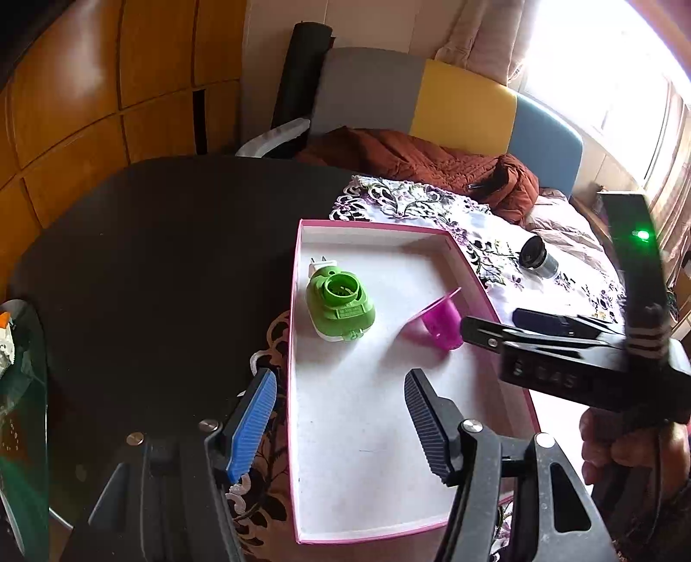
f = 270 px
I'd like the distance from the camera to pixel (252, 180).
Roughly 41.8 centimeters.

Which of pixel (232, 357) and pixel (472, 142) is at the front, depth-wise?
Going with pixel (232, 357).

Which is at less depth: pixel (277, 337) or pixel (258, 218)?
The nearer one is pixel (277, 337).

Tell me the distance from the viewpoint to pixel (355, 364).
Depth: 21.2 centimeters.

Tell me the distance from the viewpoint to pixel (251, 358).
Close to 20.0 centimeters.

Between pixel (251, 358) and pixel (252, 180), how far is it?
I get 35.0 centimeters.

